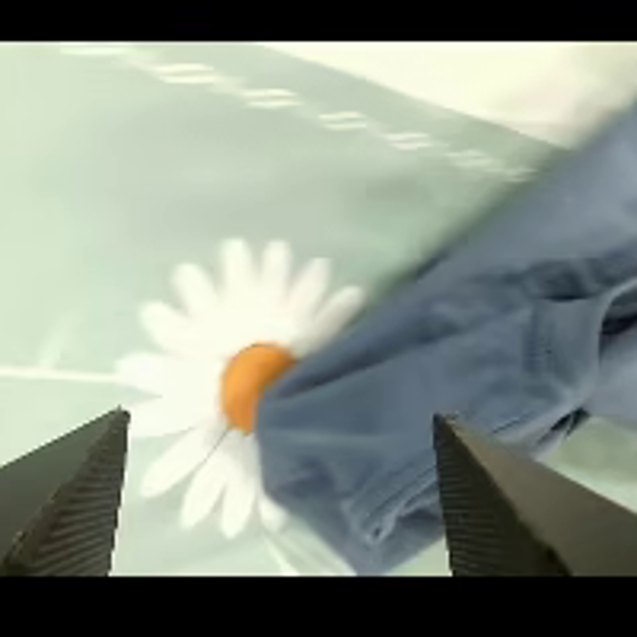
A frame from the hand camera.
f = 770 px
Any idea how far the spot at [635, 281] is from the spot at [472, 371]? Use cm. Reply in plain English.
Around 12.1 cm.
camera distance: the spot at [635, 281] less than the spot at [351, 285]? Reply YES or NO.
NO
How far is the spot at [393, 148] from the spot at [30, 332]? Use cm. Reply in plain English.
It's about 16.8 cm.
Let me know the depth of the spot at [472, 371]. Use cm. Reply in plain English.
33.1 cm from the camera.
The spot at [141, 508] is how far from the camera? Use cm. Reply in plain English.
Roughly 28.3 cm.
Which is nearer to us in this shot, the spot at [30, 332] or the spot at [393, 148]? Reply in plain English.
I'd say the spot at [30, 332].
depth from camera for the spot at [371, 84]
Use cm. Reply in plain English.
It's about 31.9 cm away.
